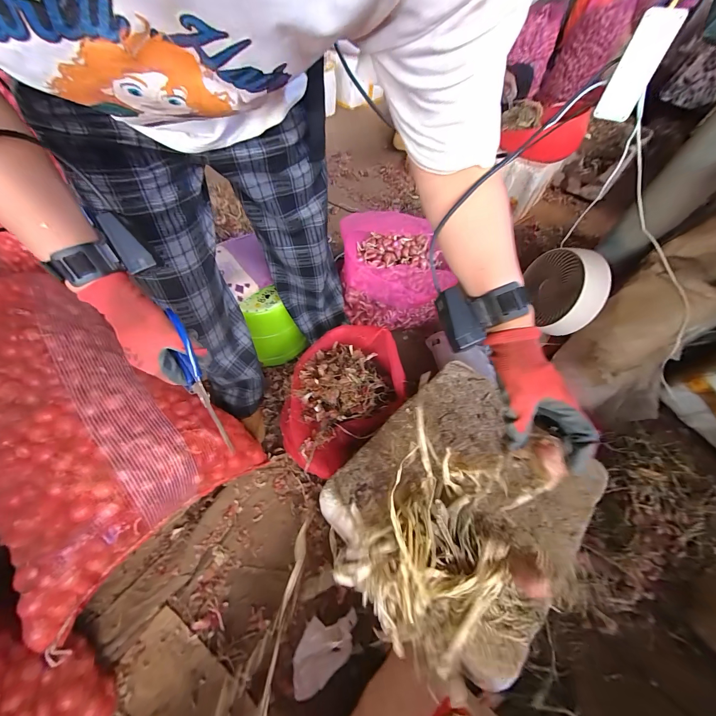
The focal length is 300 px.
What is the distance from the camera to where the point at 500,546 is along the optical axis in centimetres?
26.5

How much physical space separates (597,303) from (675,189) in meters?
0.412

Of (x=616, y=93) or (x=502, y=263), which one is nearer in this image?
(x=502, y=263)

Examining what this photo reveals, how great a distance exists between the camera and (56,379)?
642 mm

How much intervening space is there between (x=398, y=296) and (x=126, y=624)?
3.589ft

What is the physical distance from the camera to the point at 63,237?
1.023ft

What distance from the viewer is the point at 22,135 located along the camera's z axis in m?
0.283

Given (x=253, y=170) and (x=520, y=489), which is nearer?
(x=520, y=489)

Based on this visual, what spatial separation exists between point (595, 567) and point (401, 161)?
2.272 m

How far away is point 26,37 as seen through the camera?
0.578 ft

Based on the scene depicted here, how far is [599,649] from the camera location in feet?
2.460

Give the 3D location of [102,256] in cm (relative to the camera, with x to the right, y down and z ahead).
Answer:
(-28.4, -11.2, 33.6)

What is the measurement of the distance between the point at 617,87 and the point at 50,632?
162.6cm

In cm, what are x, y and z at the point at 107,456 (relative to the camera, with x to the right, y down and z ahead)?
(-47.6, 18.8, 57.5)

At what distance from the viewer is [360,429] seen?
0.712 metres

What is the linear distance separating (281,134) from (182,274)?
0.274m

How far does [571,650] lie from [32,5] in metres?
1.235

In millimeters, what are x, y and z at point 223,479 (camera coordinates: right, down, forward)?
(-338, 305, 759)

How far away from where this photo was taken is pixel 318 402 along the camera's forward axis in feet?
2.419

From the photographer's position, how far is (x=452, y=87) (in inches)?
8.78

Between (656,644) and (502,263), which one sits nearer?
(502,263)

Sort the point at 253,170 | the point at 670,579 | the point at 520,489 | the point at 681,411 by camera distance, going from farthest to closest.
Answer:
the point at 681,411 > the point at 670,579 > the point at 253,170 > the point at 520,489

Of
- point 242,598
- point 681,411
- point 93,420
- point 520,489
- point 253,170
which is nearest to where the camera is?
point 520,489
